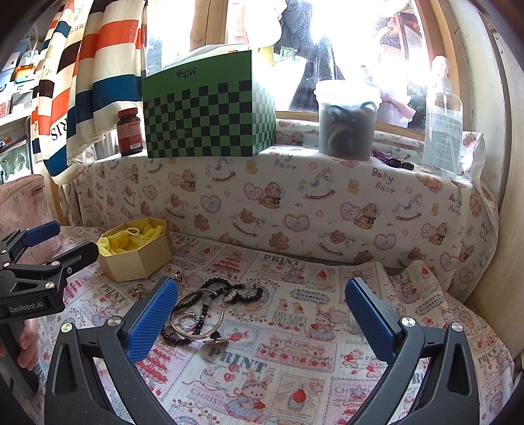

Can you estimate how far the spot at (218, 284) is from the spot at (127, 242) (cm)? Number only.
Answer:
18
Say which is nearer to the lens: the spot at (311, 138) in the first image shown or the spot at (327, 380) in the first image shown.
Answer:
spot at (327, 380) in the first image shown
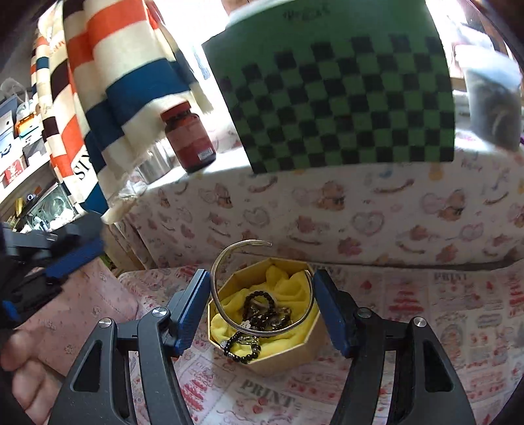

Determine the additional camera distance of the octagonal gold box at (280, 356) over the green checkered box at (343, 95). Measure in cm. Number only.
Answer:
3
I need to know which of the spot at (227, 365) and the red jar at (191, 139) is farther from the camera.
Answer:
red jar at (191, 139)
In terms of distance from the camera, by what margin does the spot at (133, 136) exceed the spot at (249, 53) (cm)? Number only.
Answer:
11
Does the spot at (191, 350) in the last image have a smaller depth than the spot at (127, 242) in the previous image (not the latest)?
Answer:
Yes
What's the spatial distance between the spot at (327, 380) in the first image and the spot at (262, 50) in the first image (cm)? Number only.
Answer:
85
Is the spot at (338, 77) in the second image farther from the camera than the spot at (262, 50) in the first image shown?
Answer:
No
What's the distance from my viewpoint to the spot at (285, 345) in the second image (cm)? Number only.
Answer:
15
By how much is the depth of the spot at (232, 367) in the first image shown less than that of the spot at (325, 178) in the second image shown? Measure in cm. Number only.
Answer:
4
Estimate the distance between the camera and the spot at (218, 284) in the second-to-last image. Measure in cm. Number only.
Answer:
24
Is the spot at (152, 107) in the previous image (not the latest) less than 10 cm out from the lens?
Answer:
No
